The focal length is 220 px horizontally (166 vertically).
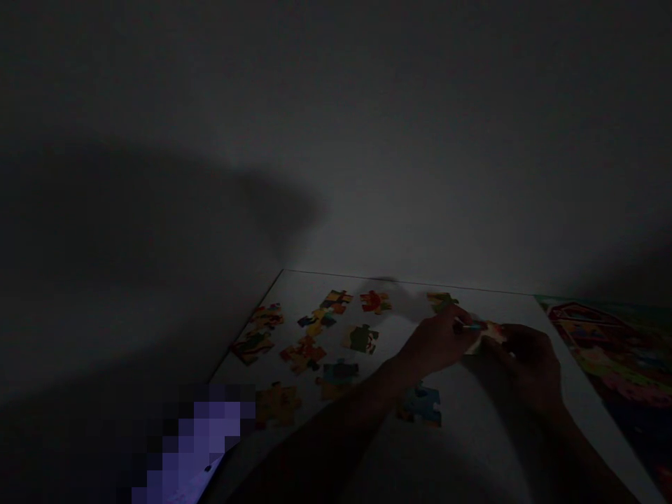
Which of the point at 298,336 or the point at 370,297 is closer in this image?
the point at 298,336

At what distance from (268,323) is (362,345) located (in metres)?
0.186

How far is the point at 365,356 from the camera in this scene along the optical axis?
0.357 meters

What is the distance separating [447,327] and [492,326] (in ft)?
0.271

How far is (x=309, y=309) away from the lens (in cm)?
44.5

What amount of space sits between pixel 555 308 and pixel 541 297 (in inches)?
1.50

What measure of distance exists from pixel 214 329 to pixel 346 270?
29.5 centimetres

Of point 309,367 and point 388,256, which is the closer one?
point 309,367

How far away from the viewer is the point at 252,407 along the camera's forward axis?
1.033 feet

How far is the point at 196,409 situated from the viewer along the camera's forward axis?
0.904ft

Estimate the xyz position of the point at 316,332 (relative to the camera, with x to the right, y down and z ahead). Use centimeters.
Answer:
(-3.5, 19.6, 40.1)

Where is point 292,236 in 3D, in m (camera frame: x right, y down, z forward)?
(-0.096, -0.046, 0.500)

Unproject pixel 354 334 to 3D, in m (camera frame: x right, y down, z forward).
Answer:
(0.035, 0.200, 0.392)

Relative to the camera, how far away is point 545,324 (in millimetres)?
389

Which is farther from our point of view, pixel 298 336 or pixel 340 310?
pixel 340 310

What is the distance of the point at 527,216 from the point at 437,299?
32.7 centimetres

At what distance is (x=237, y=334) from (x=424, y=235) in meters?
0.461

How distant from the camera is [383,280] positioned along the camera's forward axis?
1.651 feet

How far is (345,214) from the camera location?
494 millimetres

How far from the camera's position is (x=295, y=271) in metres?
0.533

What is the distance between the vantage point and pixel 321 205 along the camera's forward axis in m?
0.488
